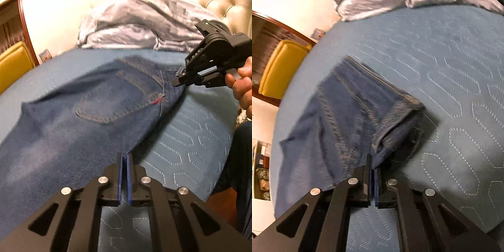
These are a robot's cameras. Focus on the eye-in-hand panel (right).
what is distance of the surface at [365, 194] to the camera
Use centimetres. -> 6.7 centimetres or so.
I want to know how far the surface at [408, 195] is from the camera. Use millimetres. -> Close to 62 millimetres.
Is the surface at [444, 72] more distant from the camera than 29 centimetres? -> no
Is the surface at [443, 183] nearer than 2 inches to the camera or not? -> no
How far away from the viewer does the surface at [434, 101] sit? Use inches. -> Roughly 4.6 inches.
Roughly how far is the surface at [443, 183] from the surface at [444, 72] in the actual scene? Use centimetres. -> Just about 12.2 centimetres.
